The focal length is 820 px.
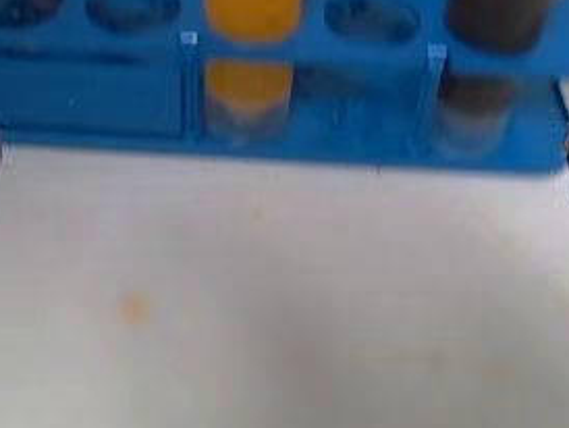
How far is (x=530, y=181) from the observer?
260 millimetres

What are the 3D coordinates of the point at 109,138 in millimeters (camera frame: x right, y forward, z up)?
(-55, 252, 24)

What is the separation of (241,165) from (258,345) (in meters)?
0.065

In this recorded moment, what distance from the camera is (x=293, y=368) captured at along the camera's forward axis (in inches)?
8.44

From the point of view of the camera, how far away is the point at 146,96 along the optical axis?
0.238 meters

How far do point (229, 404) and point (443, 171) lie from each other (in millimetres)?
102

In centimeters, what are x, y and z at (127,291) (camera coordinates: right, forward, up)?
(-4.3, 22.7, -2.1)

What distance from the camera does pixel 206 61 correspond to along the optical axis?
0.235 metres

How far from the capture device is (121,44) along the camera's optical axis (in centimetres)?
22.4

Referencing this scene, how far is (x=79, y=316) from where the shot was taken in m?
0.220

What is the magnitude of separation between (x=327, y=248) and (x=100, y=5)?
0.099 meters

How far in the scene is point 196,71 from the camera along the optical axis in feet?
0.771

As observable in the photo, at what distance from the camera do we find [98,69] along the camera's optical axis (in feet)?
0.754

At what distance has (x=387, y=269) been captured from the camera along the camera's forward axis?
0.777ft

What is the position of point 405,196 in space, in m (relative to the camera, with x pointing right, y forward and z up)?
(0.036, 0.254, 0.006)
